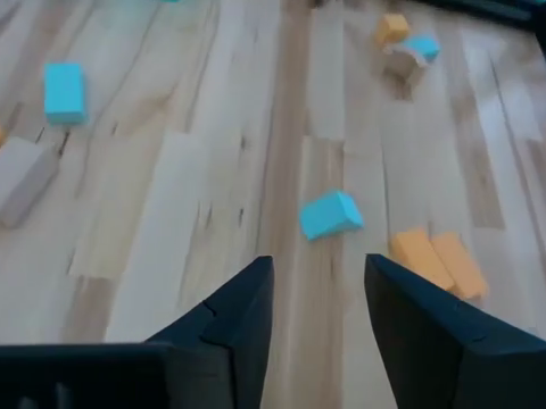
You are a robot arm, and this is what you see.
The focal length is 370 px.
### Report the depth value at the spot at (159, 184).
325 millimeters

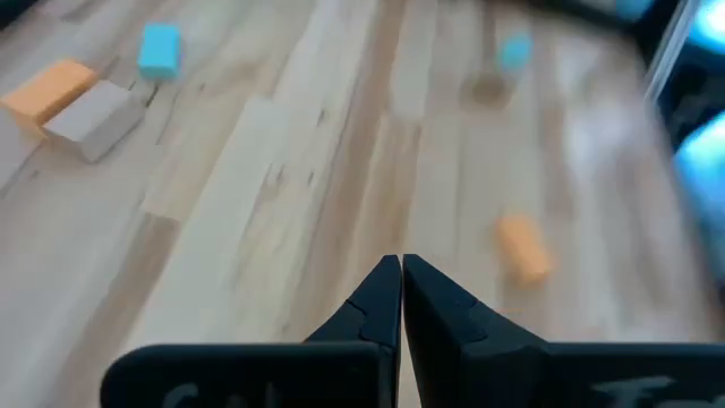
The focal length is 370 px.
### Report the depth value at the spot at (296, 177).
329 millimeters

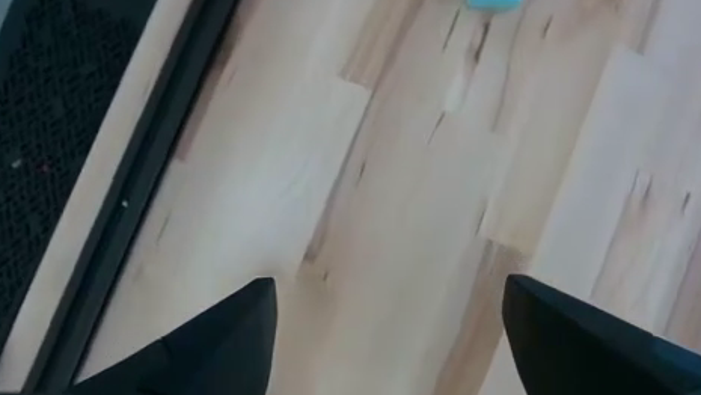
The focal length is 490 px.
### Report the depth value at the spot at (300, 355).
292 millimeters

